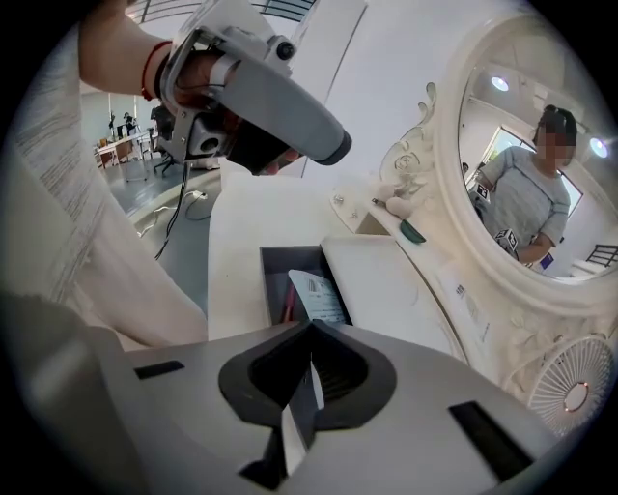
### How far is the slim red stick @ (288, 302) from me, looking through this camera, in mm? Digits only.
176

### Distance from the drawer @ (270, 279) to the spot at (383, 254), in mm? Digits only.
167

### Tell me if the spot at (428, 310) is nearer to the camera than 80 millimeters. Answer yes or no.
no

